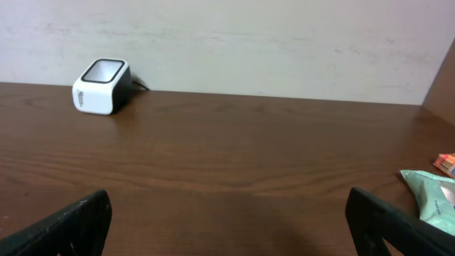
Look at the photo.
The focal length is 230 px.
Prompt: What's the remaining forward stroke to the packet at x=430, y=199, in centimetres? Answer in JSON.
Response: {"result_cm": 16.0}

Prompt: Should the hand be moved left or right to match up with the packet at x=430, y=199? Answer in JSON.
Response: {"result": "right"}

